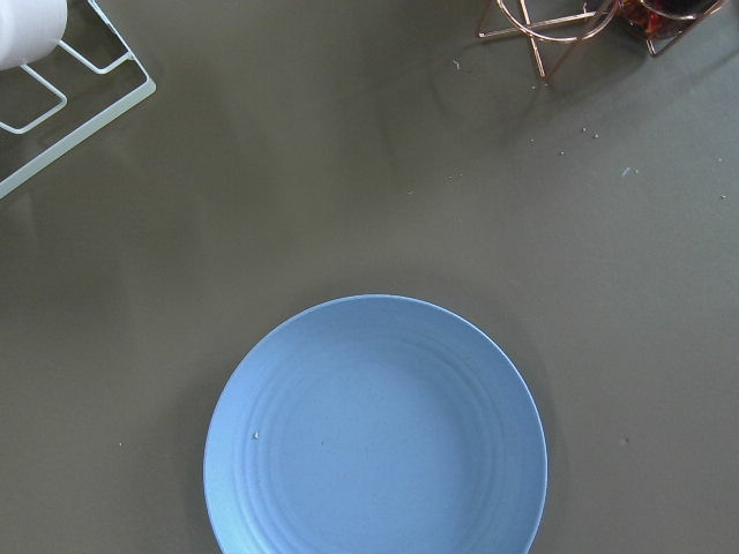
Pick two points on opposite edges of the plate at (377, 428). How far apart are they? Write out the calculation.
Actual size ≈ 21.9 cm
Edges: (210, 424), (542, 424)
Size in pixels = 542 − 210 = 332 px
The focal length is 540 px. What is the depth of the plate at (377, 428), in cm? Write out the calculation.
Depth = focal length × actual size / size in pixels = 540 × 21.9 / 332 = 35.6 cm
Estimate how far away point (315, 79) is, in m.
0.40
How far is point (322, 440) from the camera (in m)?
0.38
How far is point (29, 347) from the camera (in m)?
0.38
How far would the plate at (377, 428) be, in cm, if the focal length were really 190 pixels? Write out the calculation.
Depth = focal length × actual size / size in pixels = 190 × 21.9 / 332 = 12.5 cm
